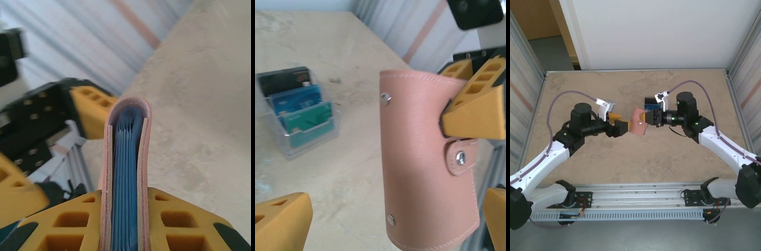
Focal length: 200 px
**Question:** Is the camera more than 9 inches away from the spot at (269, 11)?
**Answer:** yes

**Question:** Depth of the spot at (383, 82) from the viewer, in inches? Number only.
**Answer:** 4.7

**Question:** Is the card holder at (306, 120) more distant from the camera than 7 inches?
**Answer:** yes

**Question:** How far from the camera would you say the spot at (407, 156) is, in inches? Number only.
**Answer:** 4.5

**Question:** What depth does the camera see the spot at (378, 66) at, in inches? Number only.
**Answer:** 24.4

